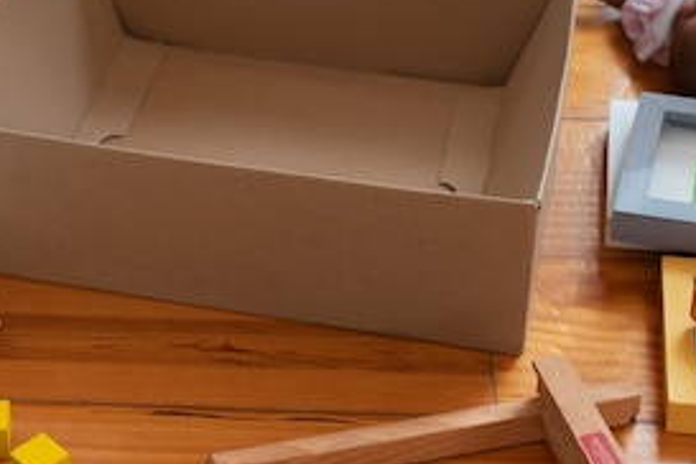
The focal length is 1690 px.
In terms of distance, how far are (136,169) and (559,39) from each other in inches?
12.3

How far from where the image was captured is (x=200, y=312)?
3.75 ft

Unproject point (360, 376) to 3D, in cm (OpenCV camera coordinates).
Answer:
(1, 9, 110)

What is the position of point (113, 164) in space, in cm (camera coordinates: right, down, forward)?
(-15, -4, 105)

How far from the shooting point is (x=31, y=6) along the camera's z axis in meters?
1.21

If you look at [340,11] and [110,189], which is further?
[340,11]

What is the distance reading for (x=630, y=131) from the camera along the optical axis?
126cm

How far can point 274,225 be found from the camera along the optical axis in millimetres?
1066

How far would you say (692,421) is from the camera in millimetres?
1072

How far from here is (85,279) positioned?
1148mm

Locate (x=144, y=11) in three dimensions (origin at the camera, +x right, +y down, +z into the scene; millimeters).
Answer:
(-162, -175, 1332)

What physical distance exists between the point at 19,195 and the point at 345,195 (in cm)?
22

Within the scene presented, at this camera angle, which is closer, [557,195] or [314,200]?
[314,200]

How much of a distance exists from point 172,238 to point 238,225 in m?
0.05

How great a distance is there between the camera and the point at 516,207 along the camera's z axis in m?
1.01

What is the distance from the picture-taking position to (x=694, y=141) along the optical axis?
1.25m

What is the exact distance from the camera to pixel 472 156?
1.25 m

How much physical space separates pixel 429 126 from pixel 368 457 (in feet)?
1.06

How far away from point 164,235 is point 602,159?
371 mm

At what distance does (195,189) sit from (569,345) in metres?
0.28
